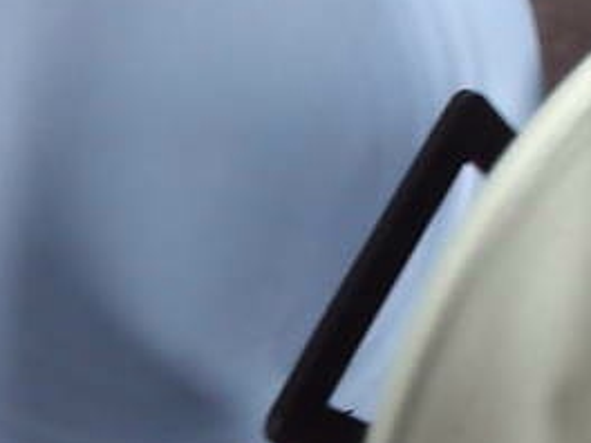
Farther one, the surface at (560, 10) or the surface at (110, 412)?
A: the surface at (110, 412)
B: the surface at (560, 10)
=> B
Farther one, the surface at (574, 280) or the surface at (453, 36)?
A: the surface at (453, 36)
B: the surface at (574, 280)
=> A
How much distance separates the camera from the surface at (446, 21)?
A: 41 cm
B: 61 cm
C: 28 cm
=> C
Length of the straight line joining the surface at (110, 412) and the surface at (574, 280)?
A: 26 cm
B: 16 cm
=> B
